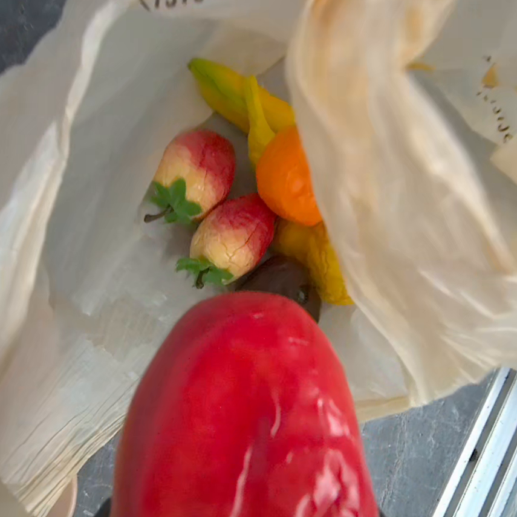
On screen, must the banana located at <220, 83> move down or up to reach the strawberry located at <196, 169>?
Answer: down
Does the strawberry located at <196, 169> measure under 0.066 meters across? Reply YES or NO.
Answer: YES
